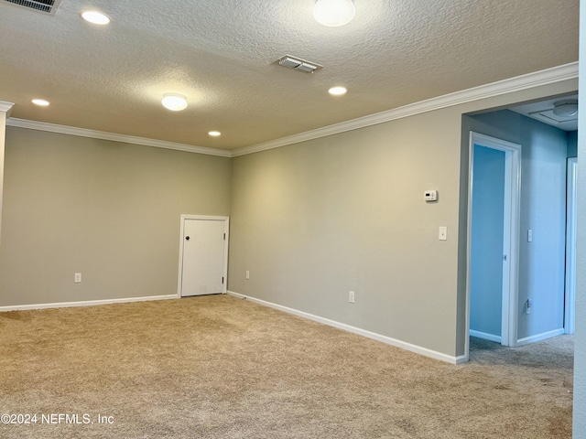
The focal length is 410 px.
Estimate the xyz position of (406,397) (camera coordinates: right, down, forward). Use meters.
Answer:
(0.77, 1.21, 2.79)

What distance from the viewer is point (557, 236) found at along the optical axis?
4.71 meters

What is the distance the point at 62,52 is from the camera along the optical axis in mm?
2922

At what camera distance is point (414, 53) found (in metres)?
2.76

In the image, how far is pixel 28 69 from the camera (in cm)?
329

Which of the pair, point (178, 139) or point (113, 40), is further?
point (178, 139)

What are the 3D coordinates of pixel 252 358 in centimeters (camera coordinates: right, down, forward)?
(-35, 119, 353)

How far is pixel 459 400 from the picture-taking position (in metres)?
2.77

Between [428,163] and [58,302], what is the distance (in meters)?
4.80

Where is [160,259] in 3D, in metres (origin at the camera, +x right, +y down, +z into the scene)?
(-1.96, 0.59, 6.09)

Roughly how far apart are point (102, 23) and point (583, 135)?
257 cm

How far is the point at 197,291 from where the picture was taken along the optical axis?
6422 millimetres

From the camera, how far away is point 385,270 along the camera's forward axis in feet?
13.6

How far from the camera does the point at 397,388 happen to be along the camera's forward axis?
2.94 m

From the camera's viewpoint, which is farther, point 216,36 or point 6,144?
point 6,144

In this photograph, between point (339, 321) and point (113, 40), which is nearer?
point (113, 40)

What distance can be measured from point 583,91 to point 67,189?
5.70 m

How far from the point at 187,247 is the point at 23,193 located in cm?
225

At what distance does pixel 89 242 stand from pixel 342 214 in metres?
3.43

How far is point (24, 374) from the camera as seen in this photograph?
9.77ft

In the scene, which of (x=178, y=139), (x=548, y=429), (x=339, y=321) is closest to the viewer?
(x=548, y=429)

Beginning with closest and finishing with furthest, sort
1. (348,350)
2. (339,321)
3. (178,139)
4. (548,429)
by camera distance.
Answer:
(548,429)
(348,350)
(339,321)
(178,139)

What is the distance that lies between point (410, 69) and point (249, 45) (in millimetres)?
1210
